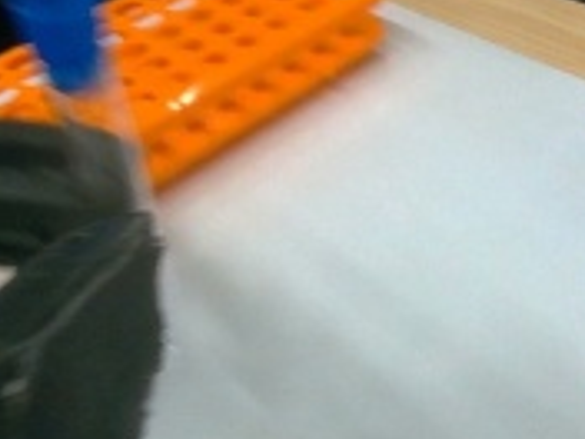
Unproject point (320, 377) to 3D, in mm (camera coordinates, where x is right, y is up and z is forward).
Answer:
(12, -62, 284)

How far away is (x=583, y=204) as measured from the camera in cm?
31.8

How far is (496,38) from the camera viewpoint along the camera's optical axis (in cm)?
45.9

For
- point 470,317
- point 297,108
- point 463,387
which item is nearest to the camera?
point 463,387

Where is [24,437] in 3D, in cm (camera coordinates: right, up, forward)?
(-2.2, -1.8, 6.3)

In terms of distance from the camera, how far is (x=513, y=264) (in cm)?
30.3

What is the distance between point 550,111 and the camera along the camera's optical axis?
14.51 inches

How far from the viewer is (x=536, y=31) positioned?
45.7 centimetres

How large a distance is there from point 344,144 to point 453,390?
0.520 feet

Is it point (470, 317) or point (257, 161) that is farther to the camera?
point (257, 161)

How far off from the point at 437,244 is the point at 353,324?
55 mm

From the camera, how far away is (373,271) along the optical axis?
316 millimetres

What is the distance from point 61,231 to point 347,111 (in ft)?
0.826

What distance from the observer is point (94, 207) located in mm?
175

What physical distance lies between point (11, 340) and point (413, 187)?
0.972 feet

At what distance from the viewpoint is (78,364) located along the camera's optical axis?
2.82 inches

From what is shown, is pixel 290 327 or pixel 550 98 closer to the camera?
pixel 290 327

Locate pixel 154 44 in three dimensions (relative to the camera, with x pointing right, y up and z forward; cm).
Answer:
(-7.2, 9.4, 39.8)

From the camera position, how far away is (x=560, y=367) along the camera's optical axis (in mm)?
263

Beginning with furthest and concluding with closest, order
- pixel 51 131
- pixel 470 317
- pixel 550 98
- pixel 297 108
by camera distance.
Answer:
pixel 297 108, pixel 550 98, pixel 470 317, pixel 51 131

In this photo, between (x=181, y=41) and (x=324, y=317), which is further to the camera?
(x=181, y=41)

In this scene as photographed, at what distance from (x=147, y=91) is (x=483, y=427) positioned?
0.741 ft

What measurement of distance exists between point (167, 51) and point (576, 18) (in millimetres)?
265
